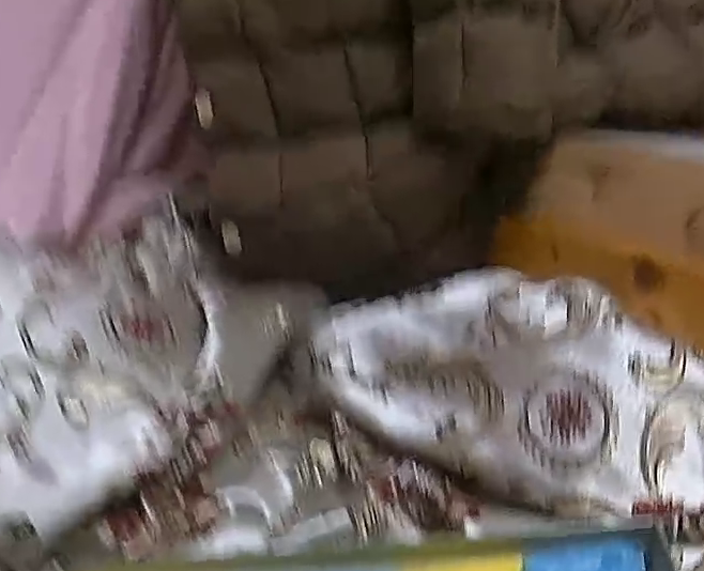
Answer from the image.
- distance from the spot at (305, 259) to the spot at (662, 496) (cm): 41.8
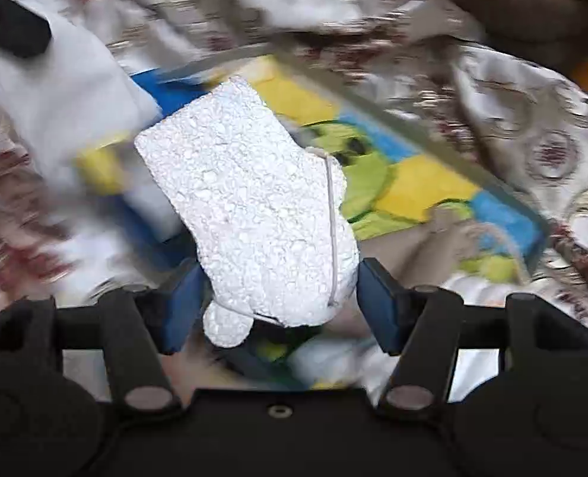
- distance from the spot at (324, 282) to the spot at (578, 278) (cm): 32.6
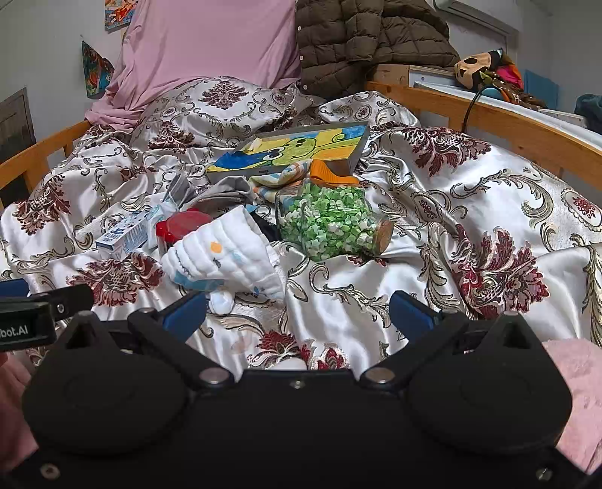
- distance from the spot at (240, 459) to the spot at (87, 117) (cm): 136.2
